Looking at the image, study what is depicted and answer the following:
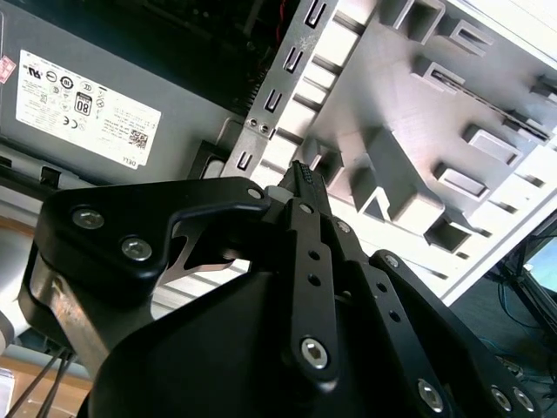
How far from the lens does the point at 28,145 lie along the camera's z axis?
0.682 feet

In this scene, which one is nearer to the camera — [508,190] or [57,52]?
[57,52]

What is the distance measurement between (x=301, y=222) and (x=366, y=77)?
0.26 metres

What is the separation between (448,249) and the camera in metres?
0.39

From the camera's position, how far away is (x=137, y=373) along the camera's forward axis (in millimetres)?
56

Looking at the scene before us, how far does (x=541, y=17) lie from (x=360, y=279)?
1.111ft

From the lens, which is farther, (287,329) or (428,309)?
(428,309)

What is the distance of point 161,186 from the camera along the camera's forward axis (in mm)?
99

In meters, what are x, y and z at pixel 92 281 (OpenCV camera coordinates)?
(-0.040, 0.016, 0.073)

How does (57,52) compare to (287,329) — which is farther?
(57,52)

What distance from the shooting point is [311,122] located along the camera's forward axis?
0.36m

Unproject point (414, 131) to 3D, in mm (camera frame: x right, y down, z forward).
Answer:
(140, -76, 350)

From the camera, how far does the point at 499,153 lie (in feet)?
1.14

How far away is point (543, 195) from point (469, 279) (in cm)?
14.1

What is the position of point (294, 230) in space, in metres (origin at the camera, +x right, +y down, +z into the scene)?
(0.005, 0.007, 0.105)

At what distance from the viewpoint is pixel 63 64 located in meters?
0.18

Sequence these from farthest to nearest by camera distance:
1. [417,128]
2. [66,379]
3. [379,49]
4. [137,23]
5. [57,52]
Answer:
[66,379] > [417,128] > [379,49] > [137,23] > [57,52]

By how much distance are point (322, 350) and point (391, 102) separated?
31.6 cm

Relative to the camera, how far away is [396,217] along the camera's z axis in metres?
0.24

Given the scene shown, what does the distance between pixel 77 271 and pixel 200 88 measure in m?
0.15

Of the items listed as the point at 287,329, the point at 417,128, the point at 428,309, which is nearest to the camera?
the point at 287,329

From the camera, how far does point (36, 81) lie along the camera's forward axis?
18.8cm
